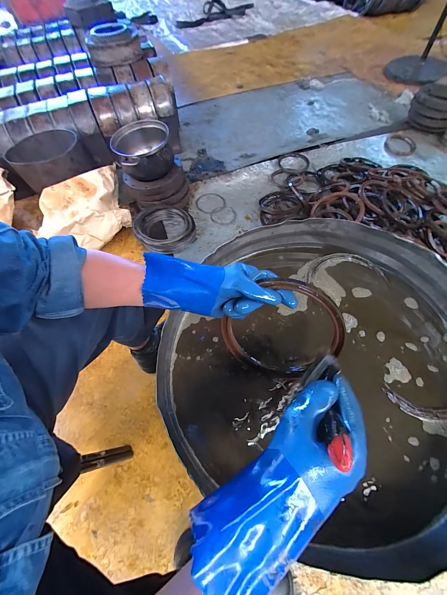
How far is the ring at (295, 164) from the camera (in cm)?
114.2
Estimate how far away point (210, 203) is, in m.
1.05
